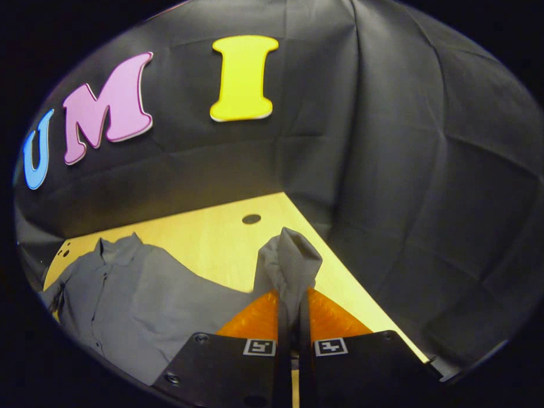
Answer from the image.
Is it the case that point 198,188 is closer to the camera than the tabletop at 217,234? Format: JSON
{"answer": false}
Let me know the depth of point 281,85. (in centimeters) A rough figure will do. Format: JSON
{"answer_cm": 41}
What's the z-distance of point 433,190 from the camera (centimeters)? A rough figure will do. Format: JSON
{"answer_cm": 33}
Please determine how far apart the tabletop at 217,234 and point 150,260 are. (in centimeters) A rough figure will do. Format: JSON
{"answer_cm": 19}
How far is point 433,190 located from point 321,93 (centimeters)? A rough figure will do. Format: JSON
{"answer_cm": 43}
How far away does point 258,202 sit from the point where this was shot (centimeters)? A rough figure will do. Format: JSON
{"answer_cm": 59}
Between point 258,202 and point 281,85, how far is it (centimeters)? A rough figure will do. Format: JSON
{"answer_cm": 41}
Checking: how far is point 150,260 from my camera right now (centimeters)? A rough figure will do. Format: JSON
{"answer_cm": 34}
